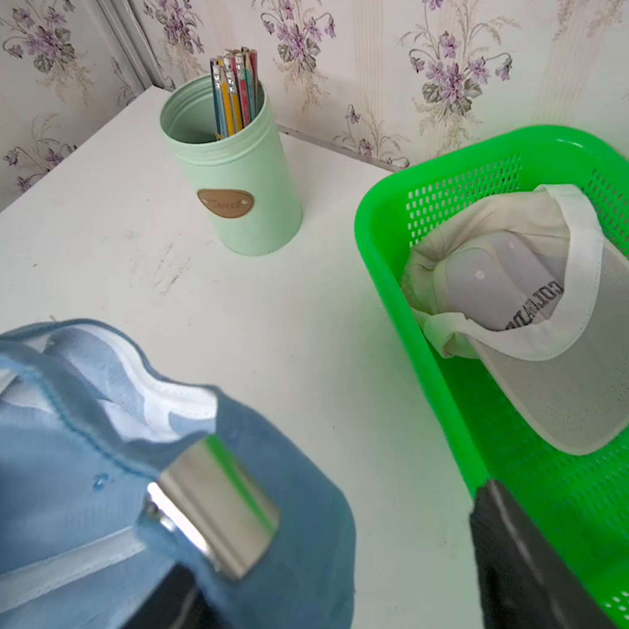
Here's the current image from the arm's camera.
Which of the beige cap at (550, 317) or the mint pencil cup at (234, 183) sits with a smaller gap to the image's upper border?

the mint pencil cup

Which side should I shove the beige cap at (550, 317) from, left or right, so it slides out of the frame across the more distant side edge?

right

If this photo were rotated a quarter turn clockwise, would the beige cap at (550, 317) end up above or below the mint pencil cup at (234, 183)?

below

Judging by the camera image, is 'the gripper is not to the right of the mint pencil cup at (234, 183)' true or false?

false

